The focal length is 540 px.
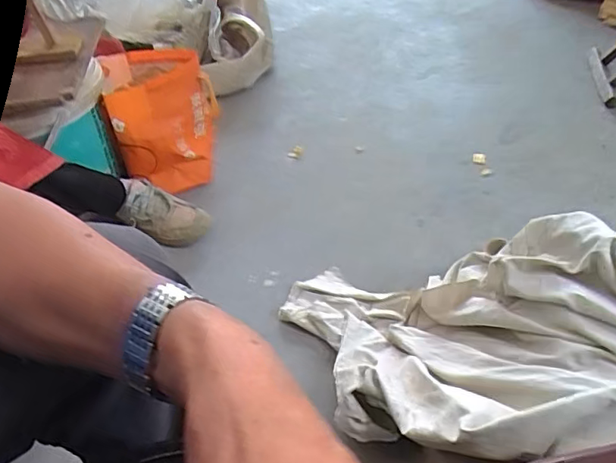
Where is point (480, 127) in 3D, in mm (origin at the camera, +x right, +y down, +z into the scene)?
(445, -269, 1395)

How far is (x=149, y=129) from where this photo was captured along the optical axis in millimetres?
1074

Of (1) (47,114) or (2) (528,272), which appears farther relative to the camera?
(1) (47,114)

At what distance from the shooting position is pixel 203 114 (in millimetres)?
1157

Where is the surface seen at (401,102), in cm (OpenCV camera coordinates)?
(24.5, -33.4, 141.0)

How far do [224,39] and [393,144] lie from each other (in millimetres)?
513

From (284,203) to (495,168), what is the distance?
19.40 inches

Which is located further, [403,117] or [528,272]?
[403,117]

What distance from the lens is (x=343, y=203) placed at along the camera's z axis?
3.796ft

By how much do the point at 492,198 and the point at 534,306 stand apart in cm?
47.9

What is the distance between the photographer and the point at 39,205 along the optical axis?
31.7cm

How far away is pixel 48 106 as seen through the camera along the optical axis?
902 mm

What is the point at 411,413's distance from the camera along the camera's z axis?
697mm

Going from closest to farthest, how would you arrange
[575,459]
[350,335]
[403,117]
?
1. [575,459]
2. [350,335]
3. [403,117]

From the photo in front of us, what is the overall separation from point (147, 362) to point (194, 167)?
3.072ft

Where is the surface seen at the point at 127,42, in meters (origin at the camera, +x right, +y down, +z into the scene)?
(-0.442, -0.463, 1.326)

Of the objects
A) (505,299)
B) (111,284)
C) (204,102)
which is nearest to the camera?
(111,284)

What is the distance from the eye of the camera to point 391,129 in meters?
1.30

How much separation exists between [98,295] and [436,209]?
963 mm

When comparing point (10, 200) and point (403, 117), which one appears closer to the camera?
point (10, 200)

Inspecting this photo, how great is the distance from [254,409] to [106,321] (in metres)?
0.10

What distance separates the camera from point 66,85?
2.989ft

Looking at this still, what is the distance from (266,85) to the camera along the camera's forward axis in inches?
56.98
